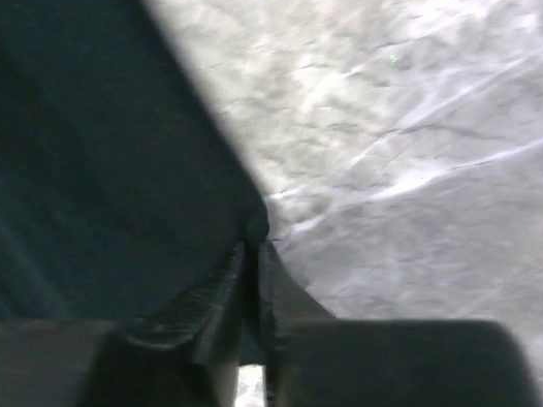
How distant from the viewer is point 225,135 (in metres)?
0.130

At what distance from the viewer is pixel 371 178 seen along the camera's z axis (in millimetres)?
132

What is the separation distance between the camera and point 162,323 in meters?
0.076

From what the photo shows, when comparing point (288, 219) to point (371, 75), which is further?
point (288, 219)

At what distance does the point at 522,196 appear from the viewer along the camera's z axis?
13.1 cm

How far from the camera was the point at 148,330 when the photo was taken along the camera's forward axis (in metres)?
0.071

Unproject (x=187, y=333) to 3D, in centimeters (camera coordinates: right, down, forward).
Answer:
(-1.5, 2.2, 7.0)

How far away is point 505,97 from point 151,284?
0.138 m

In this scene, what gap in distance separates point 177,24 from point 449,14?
7.5cm

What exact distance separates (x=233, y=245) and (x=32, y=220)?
0.251 feet

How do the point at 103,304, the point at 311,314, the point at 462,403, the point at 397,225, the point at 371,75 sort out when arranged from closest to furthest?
the point at 462,403 → the point at 311,314 → the point at 371,75 → the point at 397,225 → the point at 103,304

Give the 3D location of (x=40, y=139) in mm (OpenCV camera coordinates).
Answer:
(-78, -21, 135)

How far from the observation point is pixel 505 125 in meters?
0.120

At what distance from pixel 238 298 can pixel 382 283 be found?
0.195ft

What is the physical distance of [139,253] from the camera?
154 millimetres

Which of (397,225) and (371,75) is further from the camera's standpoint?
(397,225)

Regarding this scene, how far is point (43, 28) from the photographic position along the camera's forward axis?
117mm

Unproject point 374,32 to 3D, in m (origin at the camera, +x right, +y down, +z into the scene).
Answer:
(0.028, -0.047, 0.111)

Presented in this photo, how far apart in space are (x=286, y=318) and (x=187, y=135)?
0.241 ft

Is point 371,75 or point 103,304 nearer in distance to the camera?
point 371,75

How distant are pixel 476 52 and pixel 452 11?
13mm

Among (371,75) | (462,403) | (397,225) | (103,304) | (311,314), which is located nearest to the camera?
(462,403)

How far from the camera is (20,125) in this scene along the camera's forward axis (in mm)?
133
